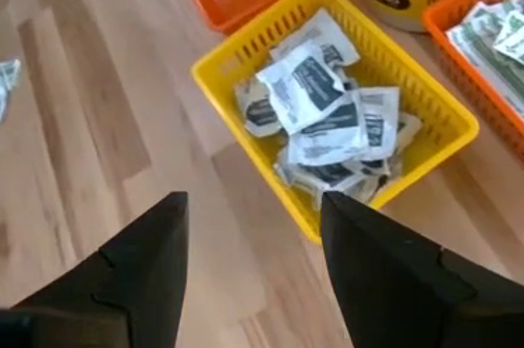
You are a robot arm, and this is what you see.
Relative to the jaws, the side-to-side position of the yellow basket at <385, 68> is 101 mm right.
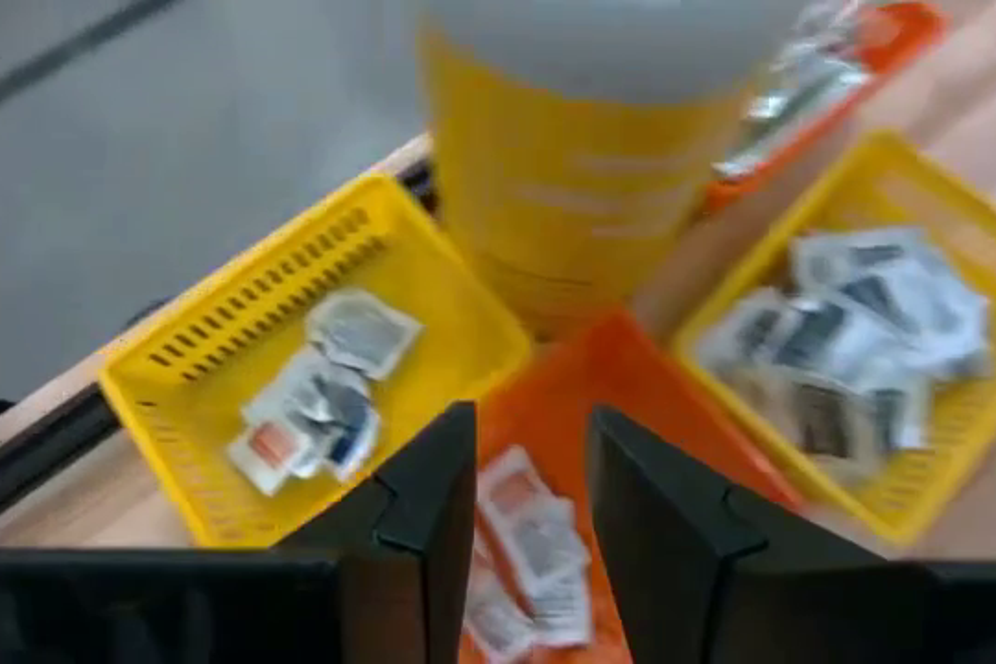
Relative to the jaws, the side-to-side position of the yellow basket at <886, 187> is 186 mm right.
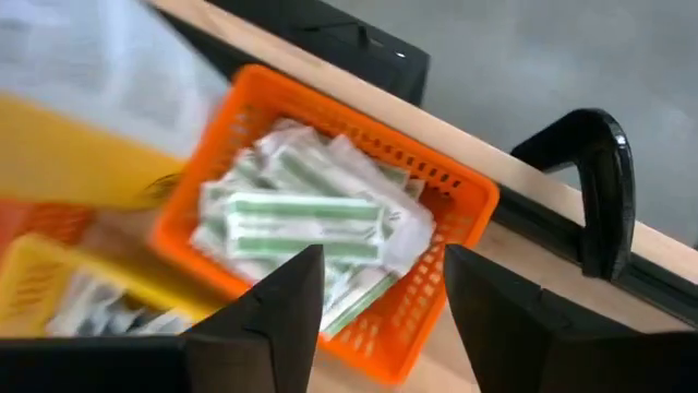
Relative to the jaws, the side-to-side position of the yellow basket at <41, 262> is 196 mm left.
